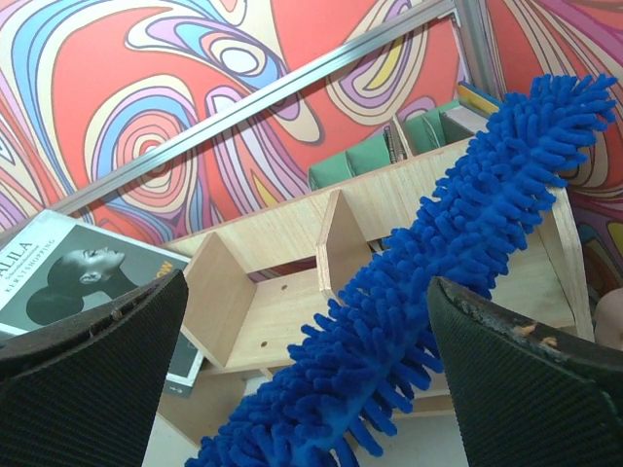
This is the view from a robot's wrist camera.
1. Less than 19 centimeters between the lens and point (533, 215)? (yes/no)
no
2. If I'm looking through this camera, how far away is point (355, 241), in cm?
43.8 centimeters
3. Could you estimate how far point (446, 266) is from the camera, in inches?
9.7 inches
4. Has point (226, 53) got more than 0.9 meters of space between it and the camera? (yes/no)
no
